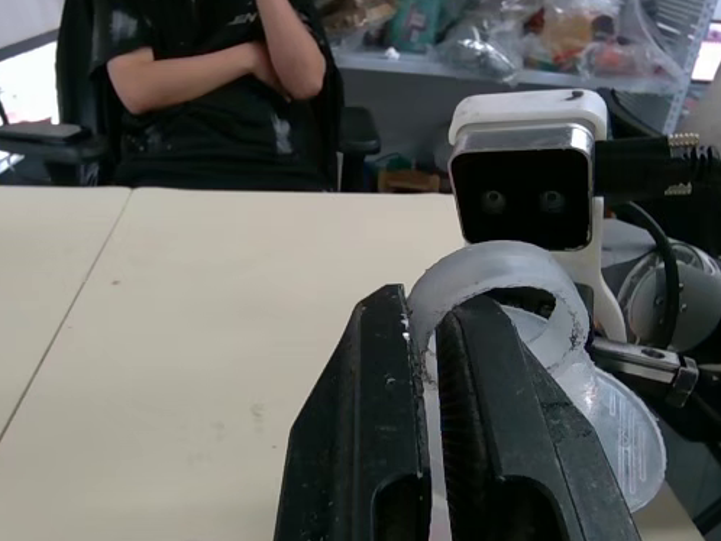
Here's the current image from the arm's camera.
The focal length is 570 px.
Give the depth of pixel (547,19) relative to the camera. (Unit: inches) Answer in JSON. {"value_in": 55}
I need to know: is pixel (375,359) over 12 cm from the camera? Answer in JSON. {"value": false}
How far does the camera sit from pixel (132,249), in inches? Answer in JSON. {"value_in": 20}
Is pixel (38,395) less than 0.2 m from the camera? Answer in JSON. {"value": false}
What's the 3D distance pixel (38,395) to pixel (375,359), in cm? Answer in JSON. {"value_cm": 35}
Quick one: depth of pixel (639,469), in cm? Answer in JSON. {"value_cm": 14}
